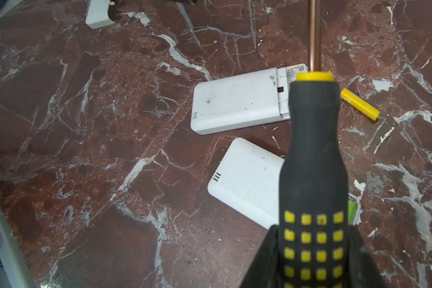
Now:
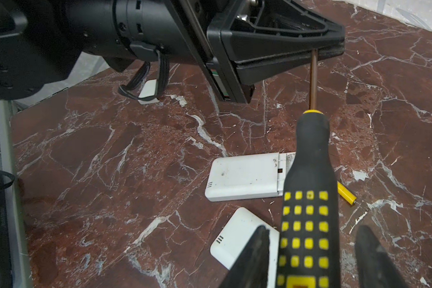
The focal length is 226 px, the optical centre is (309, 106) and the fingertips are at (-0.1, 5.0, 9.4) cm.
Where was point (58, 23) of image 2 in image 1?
out of view
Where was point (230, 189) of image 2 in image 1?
[221, 118]
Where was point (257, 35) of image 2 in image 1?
out of view
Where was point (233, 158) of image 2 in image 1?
[219, 81]
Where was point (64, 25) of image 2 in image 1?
out of view
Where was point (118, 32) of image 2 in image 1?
out of view
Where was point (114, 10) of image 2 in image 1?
out of view
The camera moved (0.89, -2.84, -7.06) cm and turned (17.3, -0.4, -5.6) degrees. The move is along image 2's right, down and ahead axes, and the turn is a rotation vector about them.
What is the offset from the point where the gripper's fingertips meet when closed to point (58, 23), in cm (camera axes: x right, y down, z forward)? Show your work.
Same point in image 1: out of view, so can't triangulate
Estimated depth ≈ 15.7 cm
Right of the camera ≈ -17.5 cm
Down from the camera ≈ -5.5 cm
Offset = (right, down, depth) − fingertips = (-17.5, -5.5, 15.7) − (-0.1, 5.0, 9.4) = (-17.4, -10.5, 6.3) cm
Is that point where the fingertips would close? no
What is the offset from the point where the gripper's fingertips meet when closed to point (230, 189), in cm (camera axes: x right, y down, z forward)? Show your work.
Same point in image 1: (221, 118)
Lens distortion: small
Without the rotation = (221, 118) rotated by (-17.3, 0.4, 5.6) degrees = (213, 180)
Parallax in x = 213 − 230 = -17 px
Pixels from centre = 213 − 309 = -96 px
Depth = (focal length × move right − pixels from centre × move ahead) / parallax = (226 × 0.89 − (-96) × (-7.06)) / (-17) = (201.14 − 677.76) / (-17) = -476.62 / (-17) = 28.0 cm
Right of the camera ≈ -9.8 cm
Down from the camera ≈ 9.6 cm
Offset = (right, down, depth) − fingertips = (-9.8, 9.6, 28.0) − (-0.1, 5.0, 9.4) = (-9.7, 4.6, 18.6) cm
Is that point where the fingertips would close? no
